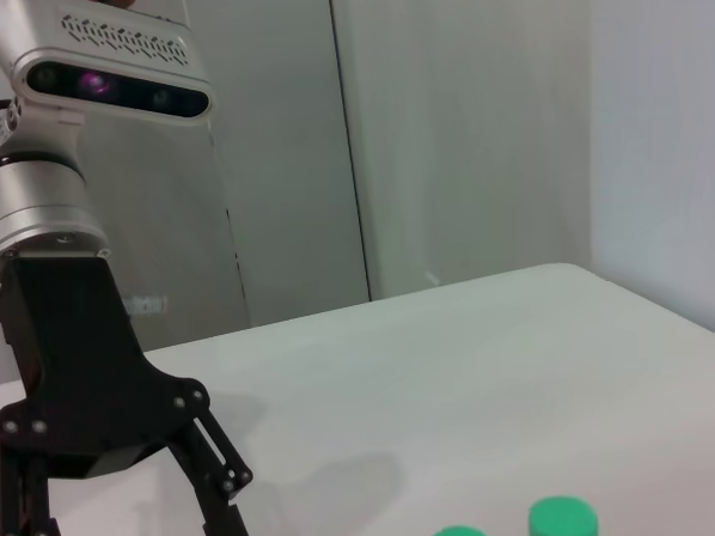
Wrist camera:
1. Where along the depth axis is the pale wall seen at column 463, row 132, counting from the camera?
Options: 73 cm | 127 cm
127 cm
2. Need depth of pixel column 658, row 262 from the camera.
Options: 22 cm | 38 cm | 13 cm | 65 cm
65 cm
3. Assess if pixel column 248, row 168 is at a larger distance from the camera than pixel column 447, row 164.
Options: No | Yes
Yes
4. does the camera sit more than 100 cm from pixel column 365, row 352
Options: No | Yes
No
